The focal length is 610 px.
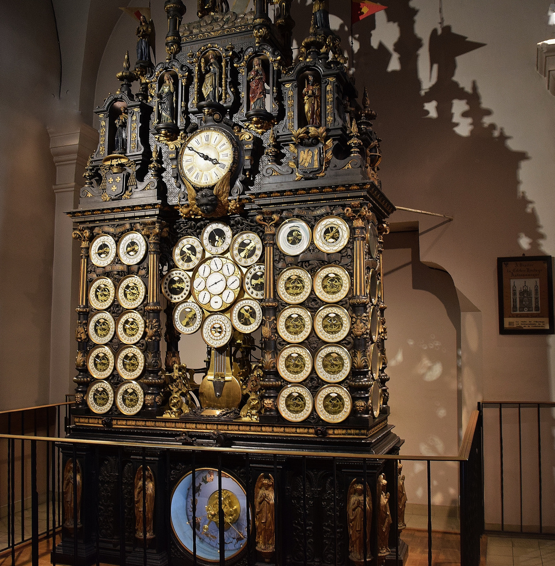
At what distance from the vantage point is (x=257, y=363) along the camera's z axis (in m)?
5.96

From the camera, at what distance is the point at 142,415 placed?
5.97 m

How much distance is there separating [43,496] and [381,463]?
5.22m

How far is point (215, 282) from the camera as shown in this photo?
235 inches

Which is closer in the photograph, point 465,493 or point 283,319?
point 465,493

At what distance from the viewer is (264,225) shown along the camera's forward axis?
5.68 meters

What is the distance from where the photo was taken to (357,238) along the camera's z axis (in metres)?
5.34

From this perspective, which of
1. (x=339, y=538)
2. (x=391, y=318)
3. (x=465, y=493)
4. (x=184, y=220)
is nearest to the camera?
(x=465, y=493)

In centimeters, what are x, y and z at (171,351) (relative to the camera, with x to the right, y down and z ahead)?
(-112, 73, 643)

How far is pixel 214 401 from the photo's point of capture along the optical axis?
5.97 m

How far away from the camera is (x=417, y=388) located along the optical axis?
7.97 m

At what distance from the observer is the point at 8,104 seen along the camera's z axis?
7809 millimetres

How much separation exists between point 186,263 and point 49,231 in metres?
3.36

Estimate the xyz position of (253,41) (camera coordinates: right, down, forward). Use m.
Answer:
(-0.24, -2.41, 6.07)

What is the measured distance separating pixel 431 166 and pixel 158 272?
11.9ft

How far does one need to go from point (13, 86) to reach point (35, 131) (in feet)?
2.15

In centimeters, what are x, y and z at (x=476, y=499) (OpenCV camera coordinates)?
(168, 182, 512)

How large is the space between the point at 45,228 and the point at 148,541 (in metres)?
4.66

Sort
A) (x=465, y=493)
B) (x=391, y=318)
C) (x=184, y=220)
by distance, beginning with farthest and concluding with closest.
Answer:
(x=391, y=318)
(x=184, y=220)
(x=465, y=493)

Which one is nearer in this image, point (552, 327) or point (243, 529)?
point (243, 529)

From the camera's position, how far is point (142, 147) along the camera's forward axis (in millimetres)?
6309

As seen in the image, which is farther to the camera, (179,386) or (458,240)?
(458,240)

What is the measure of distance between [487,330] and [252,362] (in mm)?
2843
